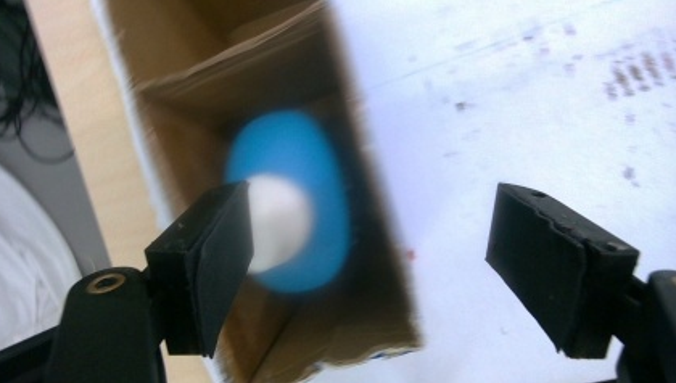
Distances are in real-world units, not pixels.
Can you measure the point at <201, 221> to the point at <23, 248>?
roughly 137 cm
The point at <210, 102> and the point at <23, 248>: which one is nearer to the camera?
the point at <210, 102>
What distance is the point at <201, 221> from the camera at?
roughly 8 cm
